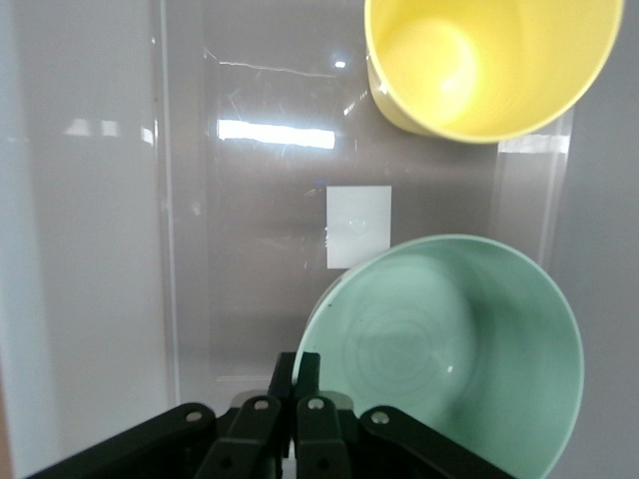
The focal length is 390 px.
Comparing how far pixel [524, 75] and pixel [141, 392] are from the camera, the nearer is pixel [524, 75].
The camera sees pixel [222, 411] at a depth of 237 mm.
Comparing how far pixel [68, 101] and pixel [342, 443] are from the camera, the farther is pixel [68, 101].
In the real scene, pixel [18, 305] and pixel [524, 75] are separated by 288 mm, point to point.
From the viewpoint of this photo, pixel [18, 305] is 223 mm away.
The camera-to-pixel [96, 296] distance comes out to 221 mm.
